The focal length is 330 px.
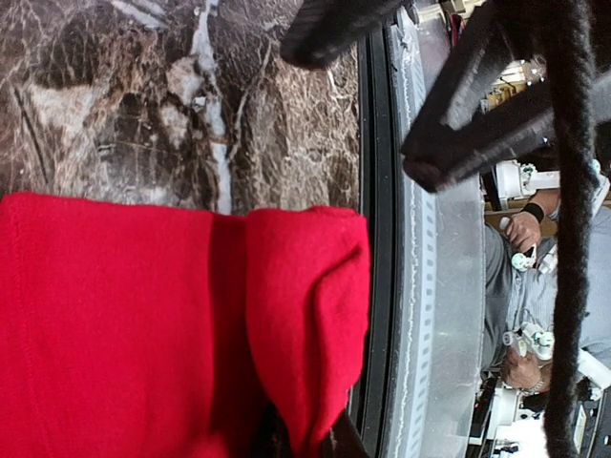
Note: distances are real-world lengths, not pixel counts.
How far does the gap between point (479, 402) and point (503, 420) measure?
0.647 feet

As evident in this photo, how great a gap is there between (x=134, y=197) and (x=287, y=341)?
0.047m

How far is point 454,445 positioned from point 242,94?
1.603 feet

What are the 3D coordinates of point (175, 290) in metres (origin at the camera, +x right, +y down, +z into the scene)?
(-0.028, 0.014, 0.070)

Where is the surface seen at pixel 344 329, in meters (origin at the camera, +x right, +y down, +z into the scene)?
(0.011, 0.024, 0.076)

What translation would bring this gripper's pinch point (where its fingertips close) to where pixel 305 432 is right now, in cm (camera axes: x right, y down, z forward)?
(0.0, -0.6, -2.5)

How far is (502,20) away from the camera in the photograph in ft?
0.220

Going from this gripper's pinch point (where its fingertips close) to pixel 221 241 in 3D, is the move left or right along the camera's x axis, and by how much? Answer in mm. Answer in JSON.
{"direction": "left", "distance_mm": 21}

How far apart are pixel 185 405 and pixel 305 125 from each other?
0.103 m

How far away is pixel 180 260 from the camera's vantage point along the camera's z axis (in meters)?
0.072

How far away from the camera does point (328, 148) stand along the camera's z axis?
0.134 meters

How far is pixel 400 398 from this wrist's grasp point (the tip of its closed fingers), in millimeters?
118

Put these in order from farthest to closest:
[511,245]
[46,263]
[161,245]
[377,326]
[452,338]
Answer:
1. [511,245]
2. [452,338]
3. [377,326]
4. [161,245]
5. [46,263]

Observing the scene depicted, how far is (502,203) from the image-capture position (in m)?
0.795

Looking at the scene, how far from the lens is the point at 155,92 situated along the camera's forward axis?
7.2cm

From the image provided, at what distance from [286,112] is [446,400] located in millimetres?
319

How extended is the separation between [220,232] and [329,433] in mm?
55

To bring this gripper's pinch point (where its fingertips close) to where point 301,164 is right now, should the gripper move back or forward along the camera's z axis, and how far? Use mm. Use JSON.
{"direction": "forward", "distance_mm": 28}

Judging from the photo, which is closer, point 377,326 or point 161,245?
point 161,245

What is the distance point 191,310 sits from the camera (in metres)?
0.073

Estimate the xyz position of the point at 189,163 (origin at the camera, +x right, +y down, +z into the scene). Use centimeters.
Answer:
(-2.8, -1.7, 8.0)

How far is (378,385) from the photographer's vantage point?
160 mm

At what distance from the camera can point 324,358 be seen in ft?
0.229

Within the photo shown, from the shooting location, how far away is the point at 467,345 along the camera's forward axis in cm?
37.6

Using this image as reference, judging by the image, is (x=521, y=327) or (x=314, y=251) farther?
(x=521, y=327)

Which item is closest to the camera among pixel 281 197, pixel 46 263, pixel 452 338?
pixel 46 263

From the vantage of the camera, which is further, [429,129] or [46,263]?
[429,129]
